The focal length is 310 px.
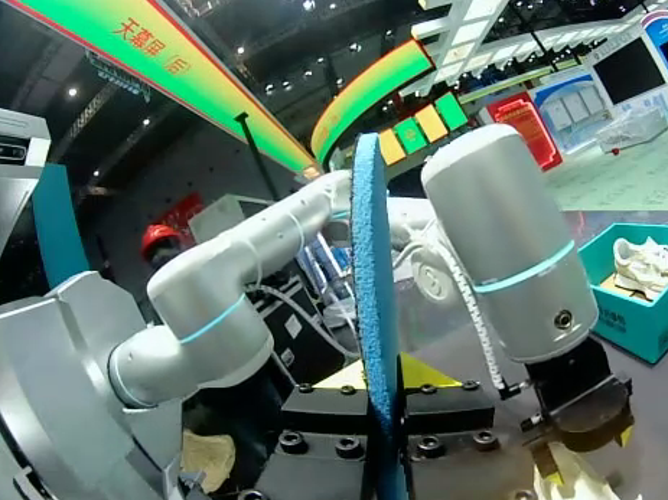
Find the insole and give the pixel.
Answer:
[370, 288]

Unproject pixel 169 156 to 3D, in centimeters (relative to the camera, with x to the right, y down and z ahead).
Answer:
(-448.1, -241.0, 707.0)

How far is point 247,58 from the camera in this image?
546.6 cm

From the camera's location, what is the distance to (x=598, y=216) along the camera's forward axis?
2634 mm

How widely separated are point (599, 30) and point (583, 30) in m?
0.644

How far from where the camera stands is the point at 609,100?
14.931 ft

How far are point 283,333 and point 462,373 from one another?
5.776ft

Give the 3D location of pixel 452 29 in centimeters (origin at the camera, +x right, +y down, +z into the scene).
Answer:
(275.6, -570.7, 591.8)

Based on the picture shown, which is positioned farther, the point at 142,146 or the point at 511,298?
the point at 142,146

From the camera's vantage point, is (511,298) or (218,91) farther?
(218,91)

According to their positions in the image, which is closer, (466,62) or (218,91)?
(218,91)

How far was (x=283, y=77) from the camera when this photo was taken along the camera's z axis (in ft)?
21.280

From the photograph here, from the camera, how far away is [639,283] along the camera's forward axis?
17.51 inches

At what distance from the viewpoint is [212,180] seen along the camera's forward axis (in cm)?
734.6

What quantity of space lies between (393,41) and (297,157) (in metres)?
4.006

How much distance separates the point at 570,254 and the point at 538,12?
989.1 cm

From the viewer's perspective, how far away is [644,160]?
9.336ft

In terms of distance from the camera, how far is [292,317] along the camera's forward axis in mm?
2482
